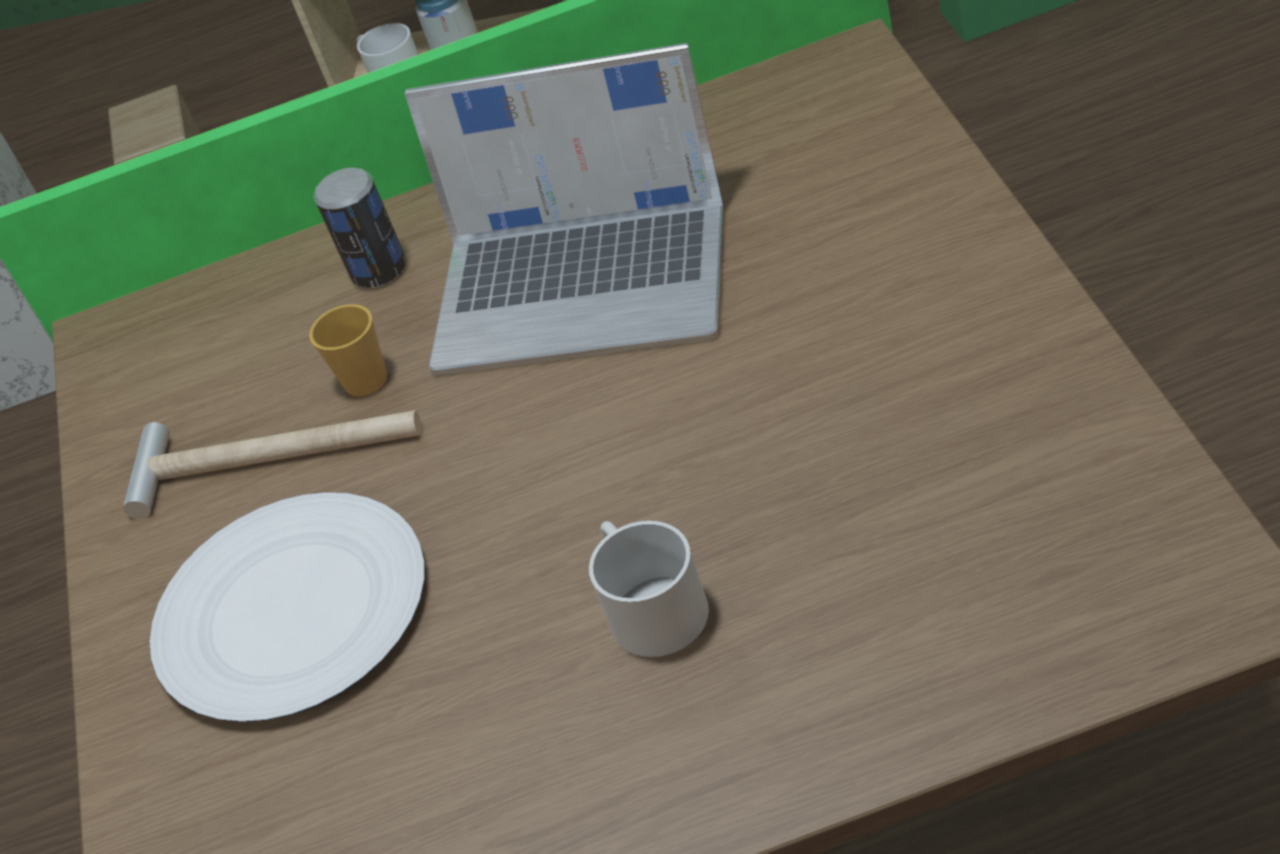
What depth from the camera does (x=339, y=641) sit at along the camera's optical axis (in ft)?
5.457

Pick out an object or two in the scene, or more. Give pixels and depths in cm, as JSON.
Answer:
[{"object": "plate", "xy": [286, 606], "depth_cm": 170.9}, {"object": "hammer", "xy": [250, 452], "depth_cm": 184.5}]

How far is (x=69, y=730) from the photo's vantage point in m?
2.886

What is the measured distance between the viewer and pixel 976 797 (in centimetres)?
242.7

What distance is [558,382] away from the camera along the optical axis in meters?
1.842

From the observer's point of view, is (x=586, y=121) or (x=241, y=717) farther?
(x=586, y=121)

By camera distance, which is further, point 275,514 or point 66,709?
point 66,709

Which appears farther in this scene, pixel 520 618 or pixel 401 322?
pixel 401 322

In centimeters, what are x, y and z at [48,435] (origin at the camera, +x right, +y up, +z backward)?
(-109.6, -1.6, -341.0)

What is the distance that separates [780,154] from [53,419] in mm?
1916

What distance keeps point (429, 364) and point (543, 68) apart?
1.069ft

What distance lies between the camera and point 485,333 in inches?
74.90

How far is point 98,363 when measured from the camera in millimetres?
2041

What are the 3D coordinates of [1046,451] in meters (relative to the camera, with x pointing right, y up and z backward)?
(0.360, -0.022, -1.629)

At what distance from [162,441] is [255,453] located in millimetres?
118

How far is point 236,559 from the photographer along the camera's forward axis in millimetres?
1761

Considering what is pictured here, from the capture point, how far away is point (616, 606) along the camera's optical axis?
153.3 cm

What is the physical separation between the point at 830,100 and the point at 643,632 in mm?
773
